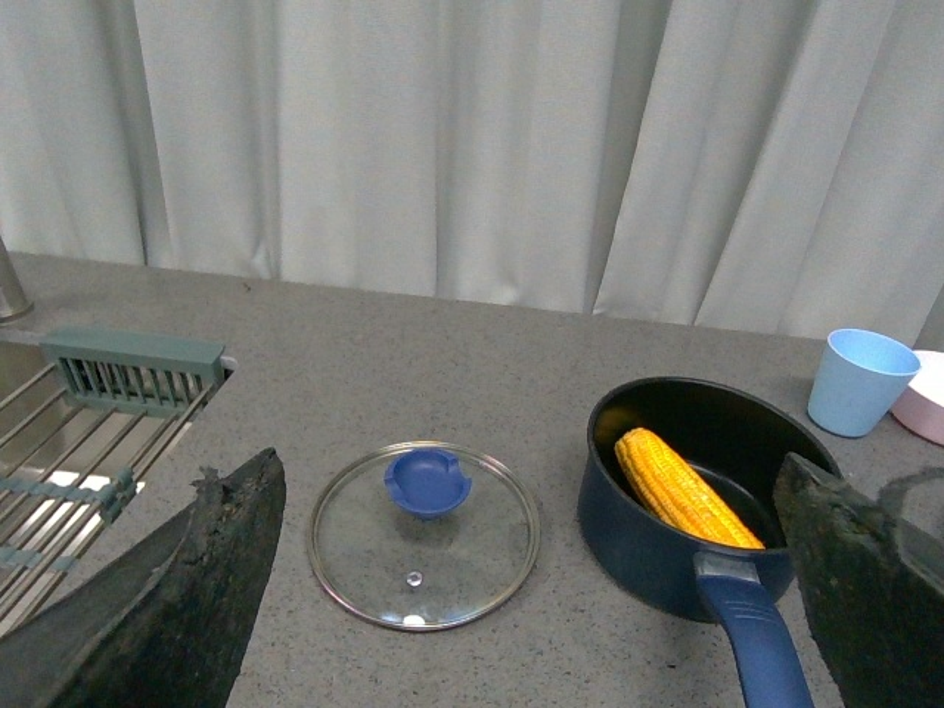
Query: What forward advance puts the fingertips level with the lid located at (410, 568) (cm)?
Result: 20.3cm along the approach axis.
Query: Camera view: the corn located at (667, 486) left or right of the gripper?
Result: Right, no doubt.
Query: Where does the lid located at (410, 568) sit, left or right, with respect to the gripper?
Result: Hmm, left.
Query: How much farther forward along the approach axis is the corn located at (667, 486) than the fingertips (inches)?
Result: Looks like 9.2in.
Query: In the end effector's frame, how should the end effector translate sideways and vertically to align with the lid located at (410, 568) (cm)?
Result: It's 5.2cm left and 26.0cm down.
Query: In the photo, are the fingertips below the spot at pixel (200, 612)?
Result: No.
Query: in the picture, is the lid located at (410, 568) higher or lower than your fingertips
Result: The lid located at (410, 568) is lower in the picture.
